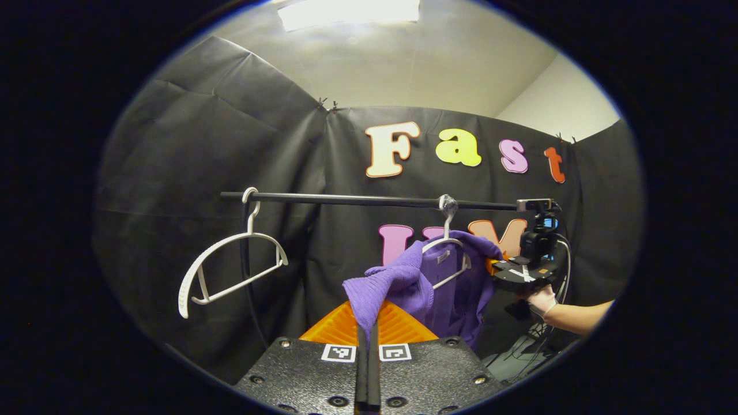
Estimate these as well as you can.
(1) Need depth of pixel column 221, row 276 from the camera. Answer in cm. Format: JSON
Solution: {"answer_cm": 35.8}
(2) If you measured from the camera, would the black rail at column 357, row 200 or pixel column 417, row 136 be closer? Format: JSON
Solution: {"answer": "black rail at column 357, row 200"}
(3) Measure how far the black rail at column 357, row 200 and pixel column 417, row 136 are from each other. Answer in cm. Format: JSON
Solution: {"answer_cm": 67.9}
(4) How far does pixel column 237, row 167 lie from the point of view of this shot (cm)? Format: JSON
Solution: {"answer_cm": 42.2}
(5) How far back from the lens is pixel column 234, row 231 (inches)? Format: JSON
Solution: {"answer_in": 16.6}
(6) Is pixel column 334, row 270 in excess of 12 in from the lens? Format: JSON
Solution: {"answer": true}
